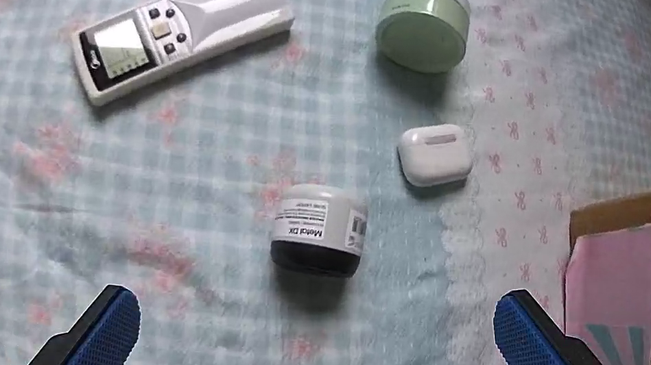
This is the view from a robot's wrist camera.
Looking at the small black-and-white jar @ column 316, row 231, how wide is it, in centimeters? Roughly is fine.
5 centimeters
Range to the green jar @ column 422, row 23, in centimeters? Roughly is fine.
28 centimeters
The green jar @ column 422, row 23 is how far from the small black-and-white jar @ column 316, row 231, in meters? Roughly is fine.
0.16 meters
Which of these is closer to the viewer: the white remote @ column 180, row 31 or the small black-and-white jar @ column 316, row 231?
the small black-and-white jar
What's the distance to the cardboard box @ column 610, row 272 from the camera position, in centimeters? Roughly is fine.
28 centimeters
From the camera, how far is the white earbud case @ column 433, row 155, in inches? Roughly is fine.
12 inches
